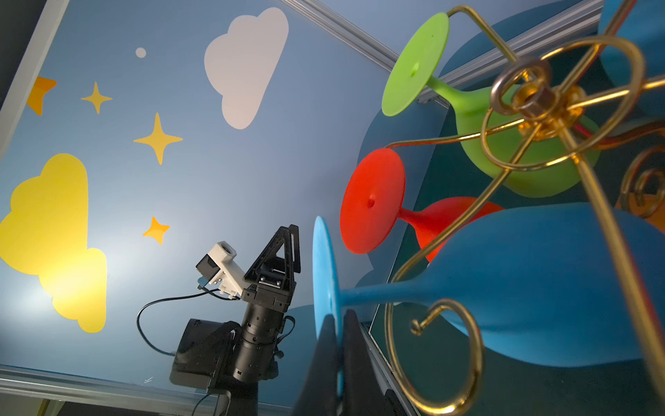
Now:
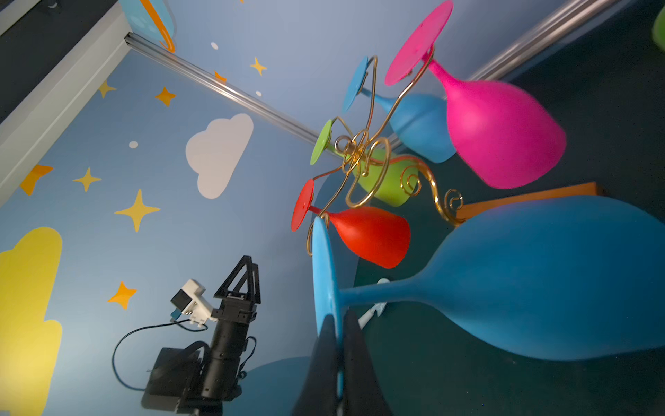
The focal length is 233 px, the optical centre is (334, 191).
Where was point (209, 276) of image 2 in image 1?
[242, 218]
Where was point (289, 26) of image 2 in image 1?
out of view
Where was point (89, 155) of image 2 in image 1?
[92, 66]
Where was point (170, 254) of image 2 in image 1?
[198, 192]
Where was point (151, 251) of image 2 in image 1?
[179, 188]
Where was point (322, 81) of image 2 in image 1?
out of view
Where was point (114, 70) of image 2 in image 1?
out of view
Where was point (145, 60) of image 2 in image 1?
out of view
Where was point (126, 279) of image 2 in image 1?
[157, 215]
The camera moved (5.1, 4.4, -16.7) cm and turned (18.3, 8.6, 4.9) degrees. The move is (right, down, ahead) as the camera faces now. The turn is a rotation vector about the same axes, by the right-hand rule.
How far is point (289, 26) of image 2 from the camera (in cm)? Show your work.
Same point in image 1: out of view, so can't triangulate
Depth by eye ~ 56.6 cm
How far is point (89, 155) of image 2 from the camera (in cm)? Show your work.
Same point in image 1: (92, 66)
Lens distortion: small, but non-square pixels can throw off triangulation
Depth by eye ~ 64.9 cm
